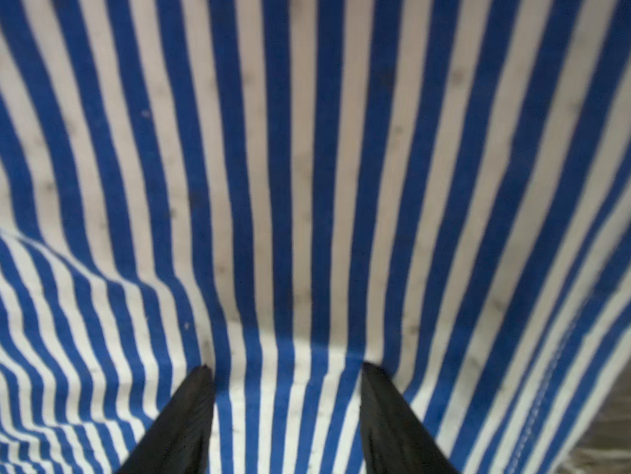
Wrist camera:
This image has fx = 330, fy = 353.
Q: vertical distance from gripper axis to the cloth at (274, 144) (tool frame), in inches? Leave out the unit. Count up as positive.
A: 2.6
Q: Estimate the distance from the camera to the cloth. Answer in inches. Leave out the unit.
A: 2.8
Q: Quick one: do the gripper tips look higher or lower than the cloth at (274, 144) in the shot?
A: lower
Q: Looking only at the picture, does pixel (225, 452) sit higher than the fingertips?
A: no
